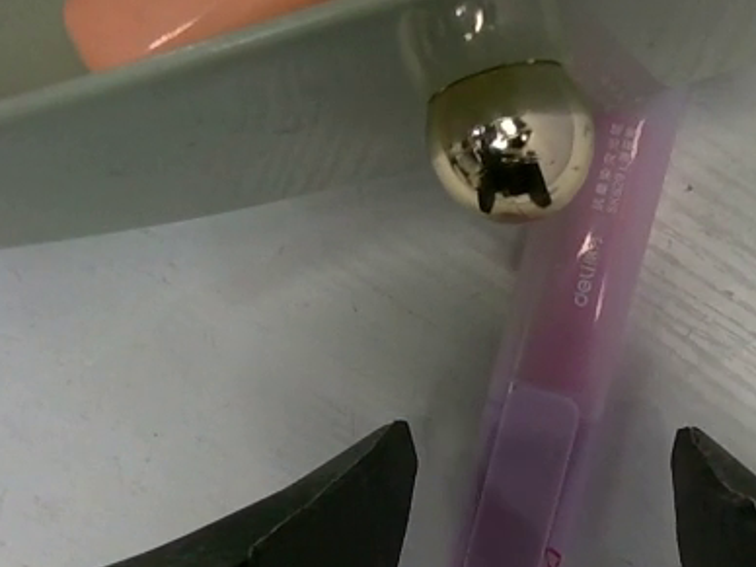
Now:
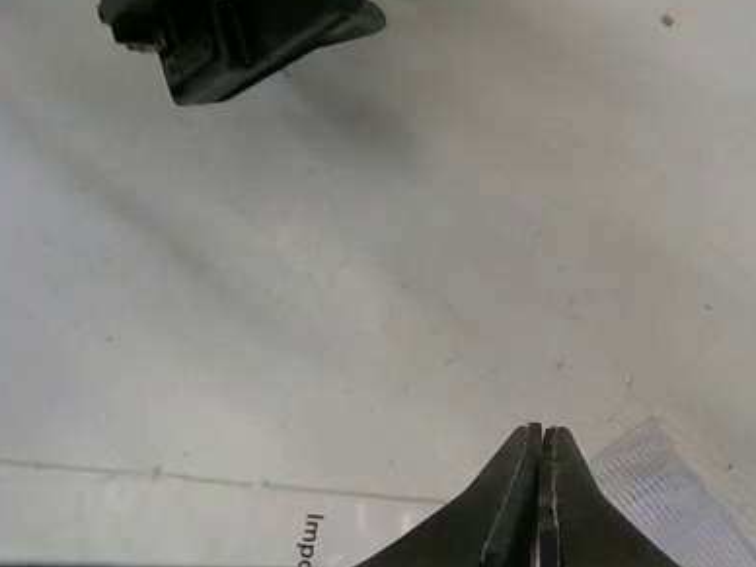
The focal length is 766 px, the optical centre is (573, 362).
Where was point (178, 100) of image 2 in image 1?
moved
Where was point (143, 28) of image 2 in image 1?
moved
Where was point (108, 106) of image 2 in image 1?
out of view
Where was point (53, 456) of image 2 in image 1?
out of view
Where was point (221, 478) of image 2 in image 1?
out of view
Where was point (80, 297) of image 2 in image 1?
out of view
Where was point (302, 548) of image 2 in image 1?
out of view
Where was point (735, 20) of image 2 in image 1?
out of view
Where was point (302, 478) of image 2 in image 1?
out of view
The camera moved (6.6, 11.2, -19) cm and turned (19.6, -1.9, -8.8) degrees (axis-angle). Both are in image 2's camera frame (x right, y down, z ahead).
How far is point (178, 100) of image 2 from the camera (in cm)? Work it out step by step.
Same point in image 1: it moved, so can't triangulate
Depth by eye ≈ 25.1 cm
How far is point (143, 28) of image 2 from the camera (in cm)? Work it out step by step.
Same point in image 1: it moved, so can't triangulate
Depth by eye ≈ 23.8 cm
